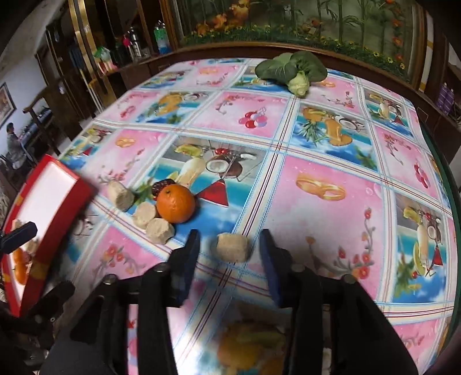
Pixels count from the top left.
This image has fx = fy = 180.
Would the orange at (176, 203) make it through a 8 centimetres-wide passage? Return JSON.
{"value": true}
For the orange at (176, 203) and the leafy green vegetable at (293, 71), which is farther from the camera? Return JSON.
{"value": "leafy green vegetable"}
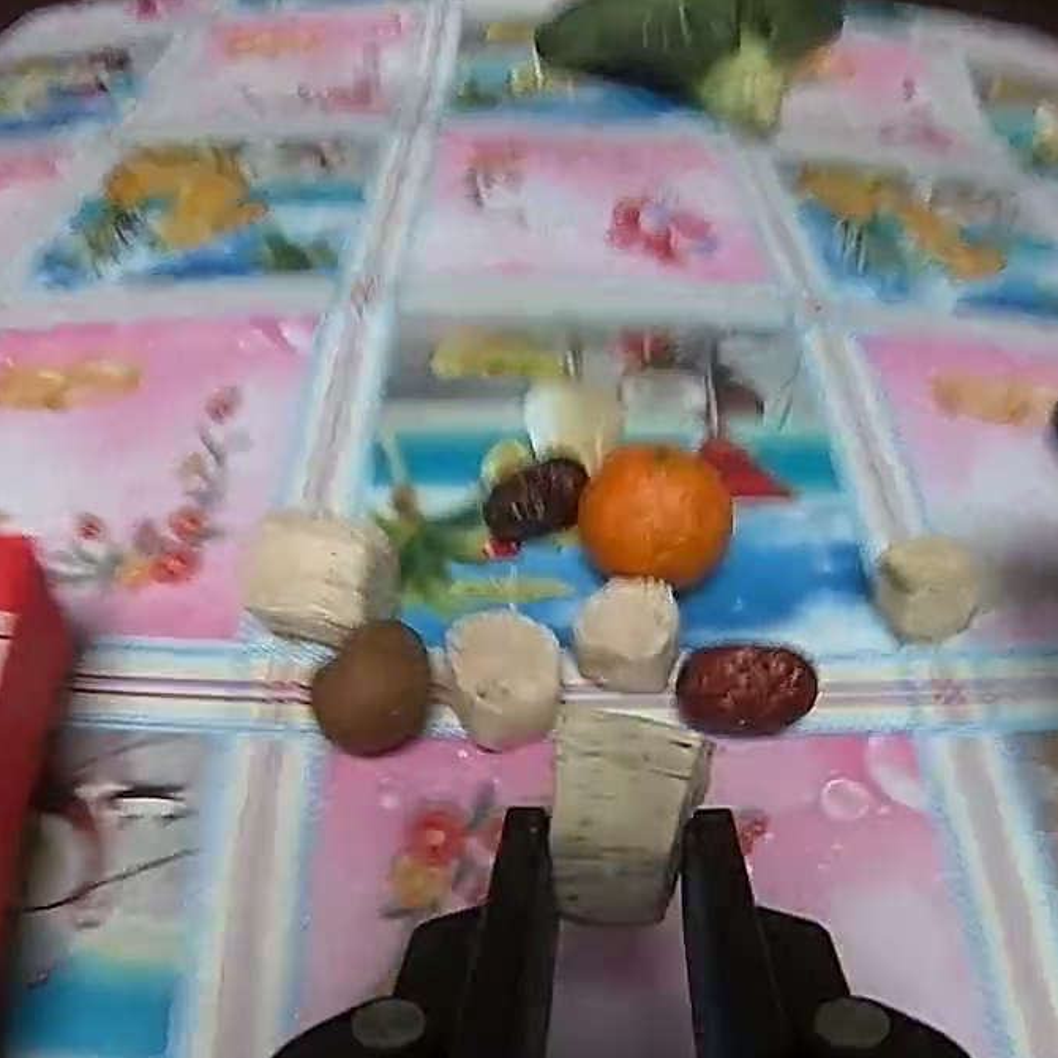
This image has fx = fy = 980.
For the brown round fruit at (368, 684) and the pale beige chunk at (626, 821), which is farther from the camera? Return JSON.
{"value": "brown round fruit"}
